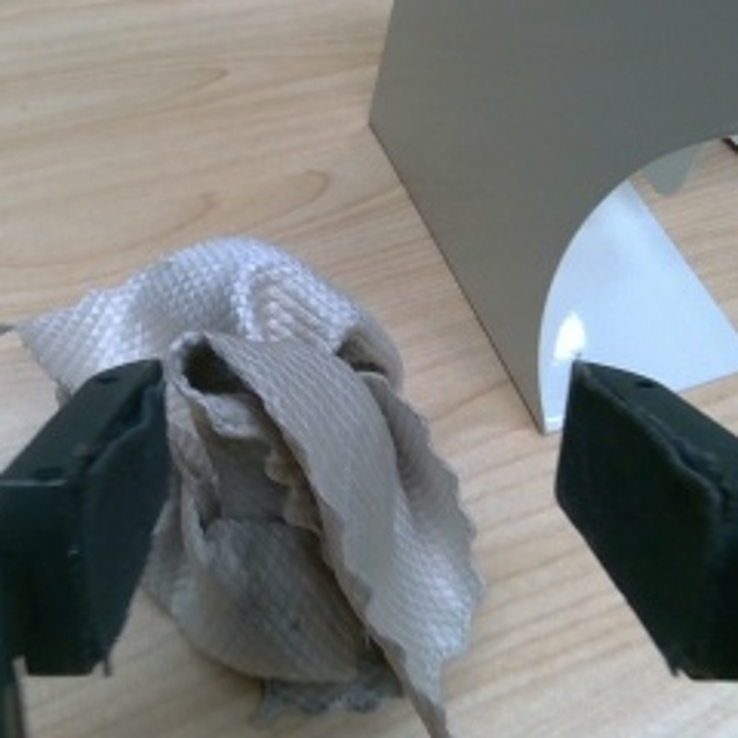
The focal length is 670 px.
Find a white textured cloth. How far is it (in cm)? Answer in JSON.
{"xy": [318, 582], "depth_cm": 14.5}
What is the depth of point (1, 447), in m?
0.180
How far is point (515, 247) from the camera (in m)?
0.191
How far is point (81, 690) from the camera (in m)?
0.155
